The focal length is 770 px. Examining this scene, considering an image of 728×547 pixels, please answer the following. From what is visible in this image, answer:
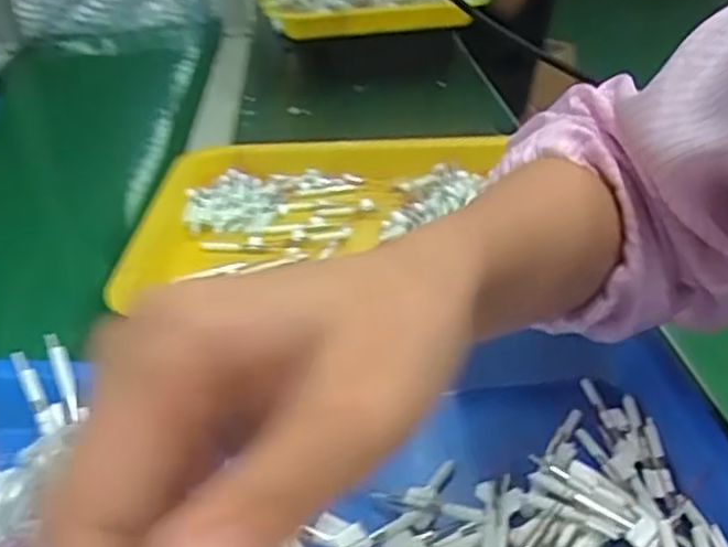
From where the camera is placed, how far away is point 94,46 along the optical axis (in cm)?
121.9

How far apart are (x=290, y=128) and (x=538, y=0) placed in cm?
66.2

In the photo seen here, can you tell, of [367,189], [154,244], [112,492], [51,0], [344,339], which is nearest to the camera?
[112,492]

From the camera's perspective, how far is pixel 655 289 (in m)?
0.321

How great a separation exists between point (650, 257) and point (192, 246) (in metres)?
0.369

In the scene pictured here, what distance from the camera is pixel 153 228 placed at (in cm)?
57.8

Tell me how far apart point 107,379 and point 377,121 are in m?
0.805

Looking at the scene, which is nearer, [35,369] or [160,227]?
[35,369]

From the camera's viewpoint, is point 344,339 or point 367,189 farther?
point 367,189

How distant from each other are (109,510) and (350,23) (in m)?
0.801

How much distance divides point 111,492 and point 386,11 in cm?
81.7

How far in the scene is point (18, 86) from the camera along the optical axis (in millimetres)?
1218

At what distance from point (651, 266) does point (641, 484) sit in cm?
11.2

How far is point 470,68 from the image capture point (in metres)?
0.900

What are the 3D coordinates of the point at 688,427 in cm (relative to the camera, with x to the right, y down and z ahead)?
(14.9, 7.1, 34.9)

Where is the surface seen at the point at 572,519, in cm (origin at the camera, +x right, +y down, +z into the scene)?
(9.1, 10.8, 33.6)

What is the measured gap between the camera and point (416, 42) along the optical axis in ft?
2.968

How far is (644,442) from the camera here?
0.379 metres

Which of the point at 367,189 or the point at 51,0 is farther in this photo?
the point at 51,0

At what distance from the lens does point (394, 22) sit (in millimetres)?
882

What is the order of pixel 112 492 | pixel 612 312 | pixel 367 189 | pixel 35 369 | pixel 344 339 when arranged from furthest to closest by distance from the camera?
pixel 367 189, pixel 35 369, pixel 612 312, pixel 344 339, pixel 112 492

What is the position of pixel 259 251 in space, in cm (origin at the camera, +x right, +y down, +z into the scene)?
(-7.8, -1.6, 58.0)

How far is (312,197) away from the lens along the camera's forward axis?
0.644m
